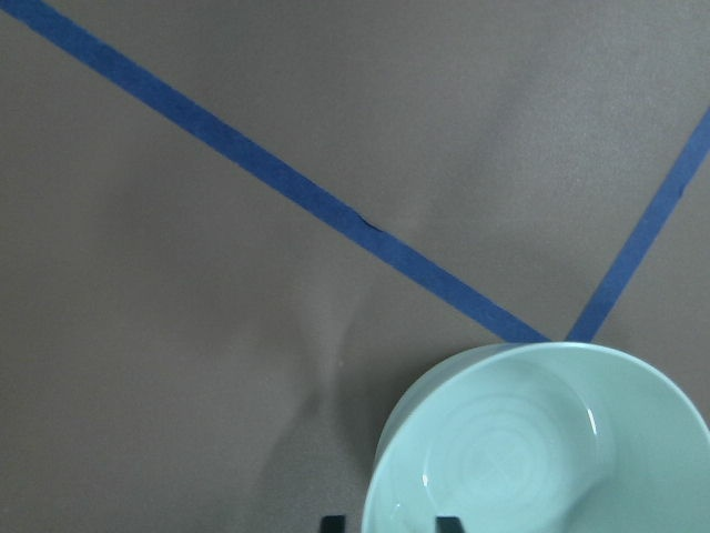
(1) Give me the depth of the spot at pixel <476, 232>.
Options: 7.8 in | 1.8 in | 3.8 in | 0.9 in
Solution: 7.8 in
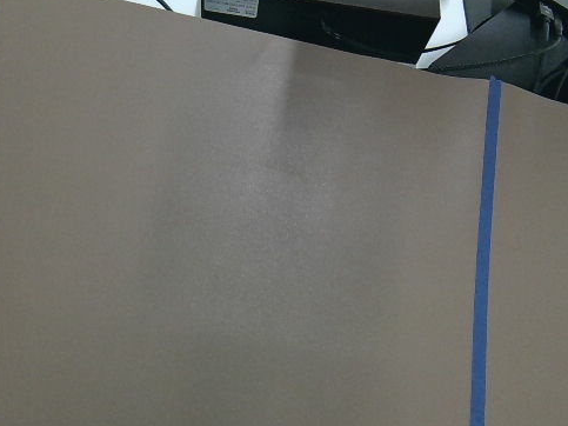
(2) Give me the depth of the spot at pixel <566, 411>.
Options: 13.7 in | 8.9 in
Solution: 13.7 in
